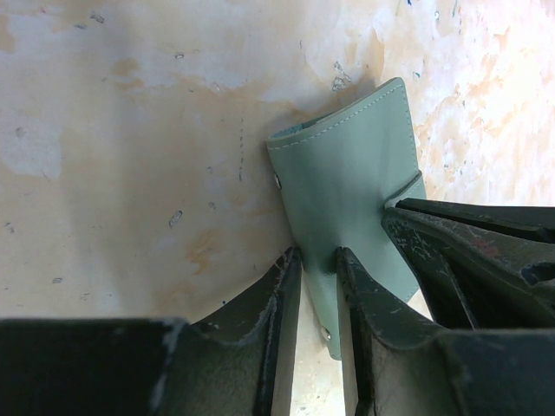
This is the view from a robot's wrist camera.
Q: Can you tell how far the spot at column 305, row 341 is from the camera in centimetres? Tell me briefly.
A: It's roughly 16.7 centimeters from the lens.
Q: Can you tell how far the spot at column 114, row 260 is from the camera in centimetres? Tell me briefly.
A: It's roughly 11.3 centimeters from the lens.
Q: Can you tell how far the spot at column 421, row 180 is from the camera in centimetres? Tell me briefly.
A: It's roughly 17.4 centimeters from the lens.
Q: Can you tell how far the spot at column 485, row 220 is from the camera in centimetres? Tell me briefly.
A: It's roughly 11.0 centimeters from the lens.
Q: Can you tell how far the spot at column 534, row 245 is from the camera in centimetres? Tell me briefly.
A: It's roughly 8.8 centimeters from the lens.
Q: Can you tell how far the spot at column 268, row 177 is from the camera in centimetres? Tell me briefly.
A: It's roughly 14.1 centimeters from the lens.
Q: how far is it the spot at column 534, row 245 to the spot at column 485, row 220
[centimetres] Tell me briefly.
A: They're about 2.3 centimeters apart.
